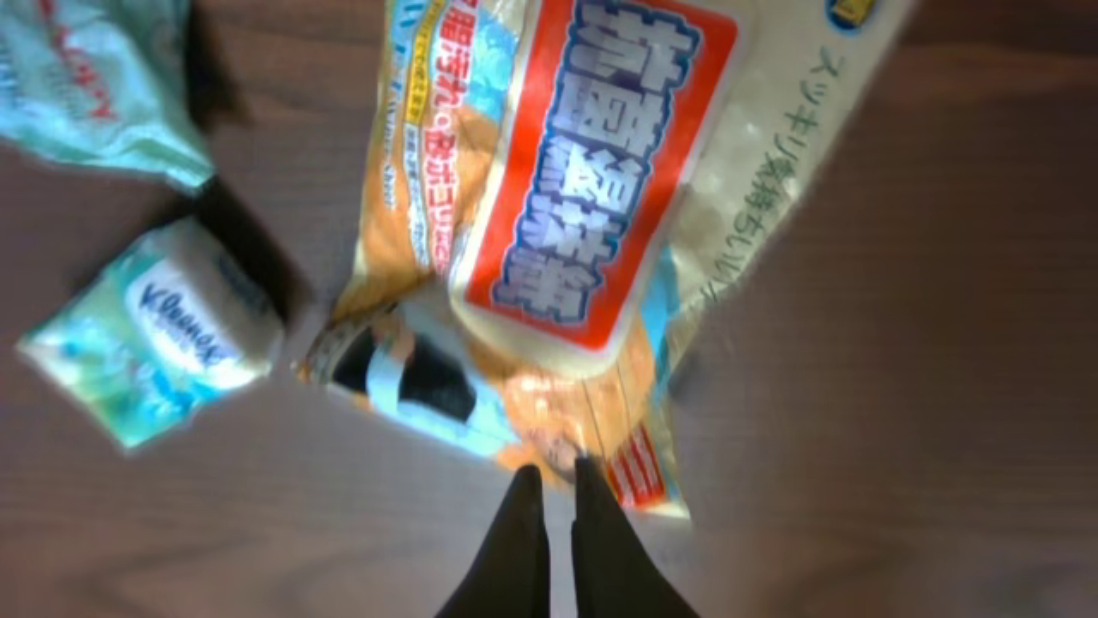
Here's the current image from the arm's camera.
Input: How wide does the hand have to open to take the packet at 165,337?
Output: 2.0 inches.
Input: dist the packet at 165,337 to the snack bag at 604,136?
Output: 5.6 inches.
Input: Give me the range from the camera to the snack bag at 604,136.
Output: 5.1 inches.
